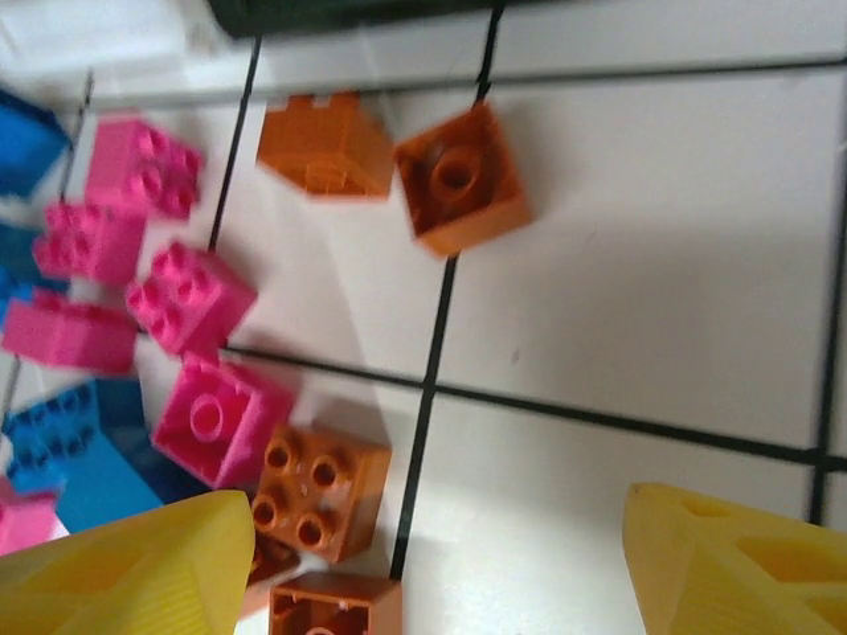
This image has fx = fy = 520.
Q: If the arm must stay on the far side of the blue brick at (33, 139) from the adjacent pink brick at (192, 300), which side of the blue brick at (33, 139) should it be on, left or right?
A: left
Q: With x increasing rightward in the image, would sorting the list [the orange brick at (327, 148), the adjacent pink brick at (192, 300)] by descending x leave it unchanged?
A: yes
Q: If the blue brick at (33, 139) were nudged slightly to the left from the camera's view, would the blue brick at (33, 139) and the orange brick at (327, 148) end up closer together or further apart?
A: further apart
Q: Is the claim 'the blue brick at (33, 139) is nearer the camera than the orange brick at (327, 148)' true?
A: no
